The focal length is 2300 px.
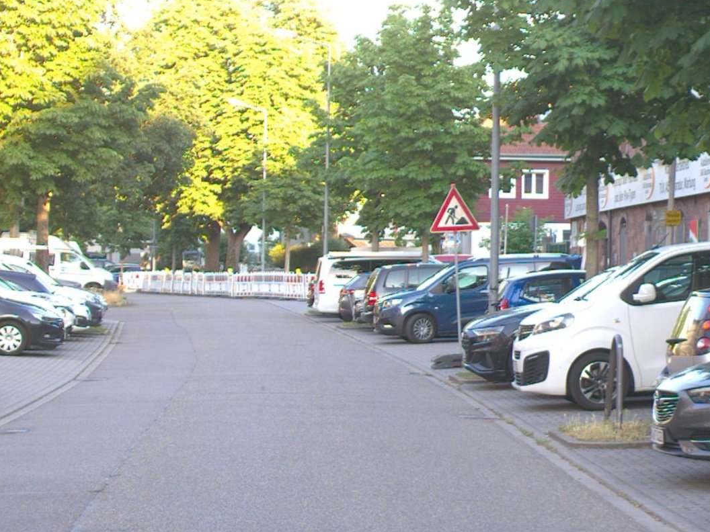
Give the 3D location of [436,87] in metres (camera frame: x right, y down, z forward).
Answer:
(2.12, -4.60, 59.73)

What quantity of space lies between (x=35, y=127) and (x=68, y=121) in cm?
77

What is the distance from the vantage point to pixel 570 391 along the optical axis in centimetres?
2612

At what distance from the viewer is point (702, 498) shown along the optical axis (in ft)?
55.1

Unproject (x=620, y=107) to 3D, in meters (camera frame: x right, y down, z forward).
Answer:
(3.68, -2.18, 31.74)

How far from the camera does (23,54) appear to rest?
51824 millimetres

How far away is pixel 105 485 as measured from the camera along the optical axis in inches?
690

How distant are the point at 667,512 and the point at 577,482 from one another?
2.49m

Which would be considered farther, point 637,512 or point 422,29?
point 422,29

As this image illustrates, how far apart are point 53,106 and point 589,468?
3465 cm

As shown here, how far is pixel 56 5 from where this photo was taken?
2123 inches

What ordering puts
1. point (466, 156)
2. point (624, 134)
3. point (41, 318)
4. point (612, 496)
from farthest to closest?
point (466, 156)
point (41, 318)
point (624, 134)
point (612, 496)

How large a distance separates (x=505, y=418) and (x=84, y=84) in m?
27.8

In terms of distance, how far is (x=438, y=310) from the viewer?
48.7 metres

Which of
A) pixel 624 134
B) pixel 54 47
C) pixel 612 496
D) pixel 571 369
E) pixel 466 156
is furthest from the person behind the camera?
pixel 466 156

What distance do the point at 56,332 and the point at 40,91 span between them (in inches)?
493

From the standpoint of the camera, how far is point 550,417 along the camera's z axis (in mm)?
26674

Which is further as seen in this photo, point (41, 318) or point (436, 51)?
point (436, 51)

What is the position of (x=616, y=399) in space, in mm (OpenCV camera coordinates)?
(2971, 1506, 26093)

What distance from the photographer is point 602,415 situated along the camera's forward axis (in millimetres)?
26172

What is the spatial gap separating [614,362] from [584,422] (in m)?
0.98

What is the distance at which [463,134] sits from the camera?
58.7m

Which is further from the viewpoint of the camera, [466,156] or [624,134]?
[466,156]
